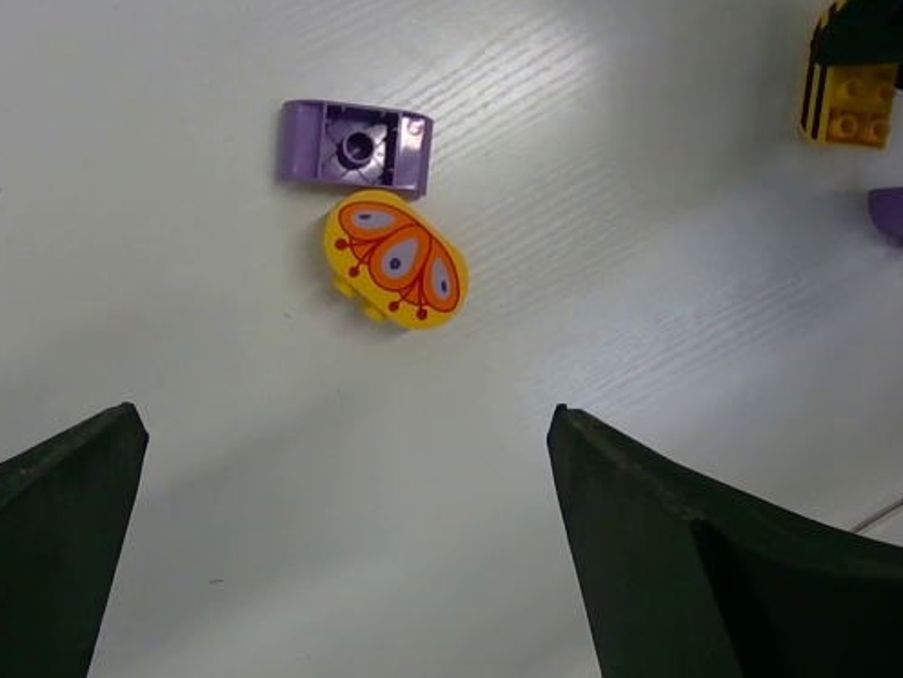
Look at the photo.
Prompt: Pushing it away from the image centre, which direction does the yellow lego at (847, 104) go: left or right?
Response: right

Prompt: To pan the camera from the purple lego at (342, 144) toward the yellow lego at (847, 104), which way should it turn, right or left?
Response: right

